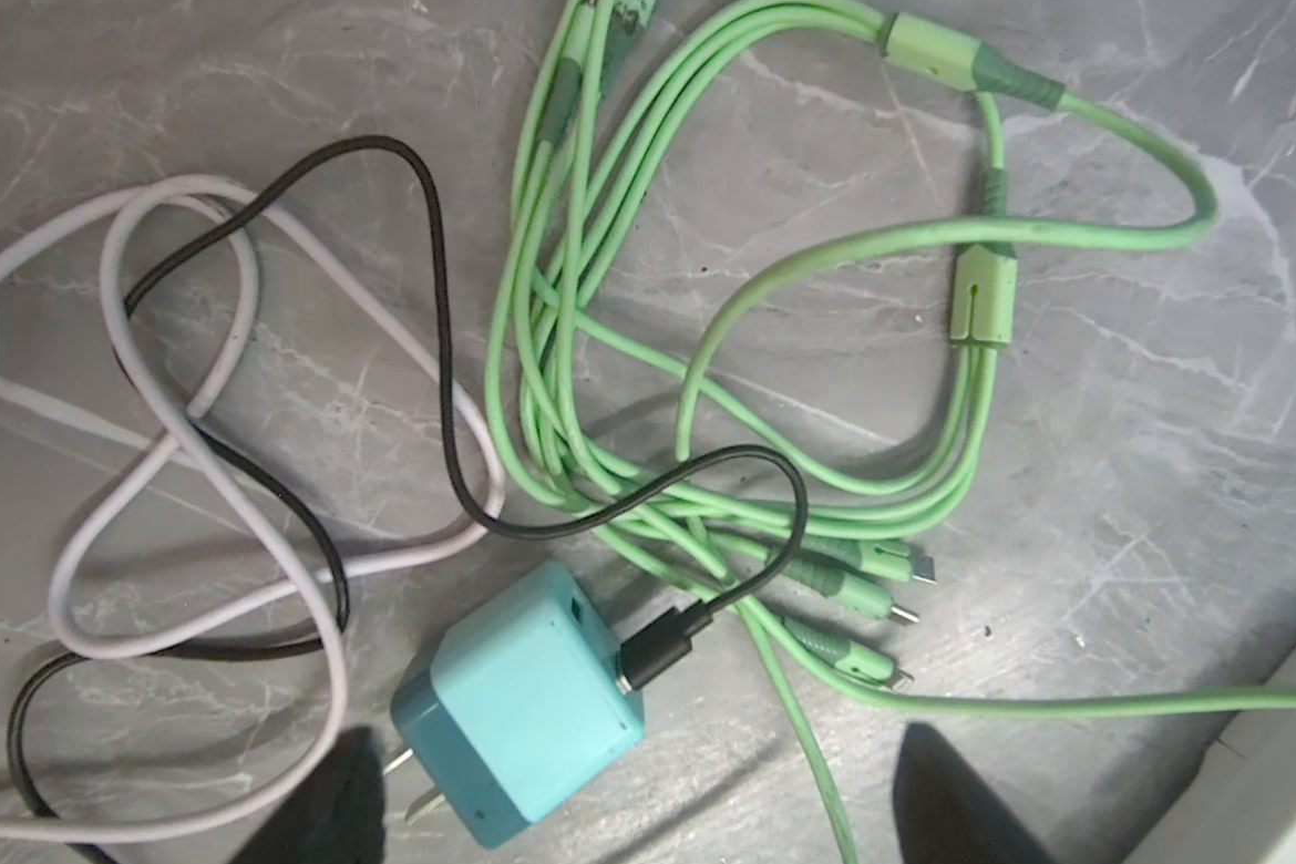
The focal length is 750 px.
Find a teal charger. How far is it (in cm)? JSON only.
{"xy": [517, 715], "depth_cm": 16.4}
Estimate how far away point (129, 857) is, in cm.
18.6
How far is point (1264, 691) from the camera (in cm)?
20.1
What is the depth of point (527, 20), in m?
0.182
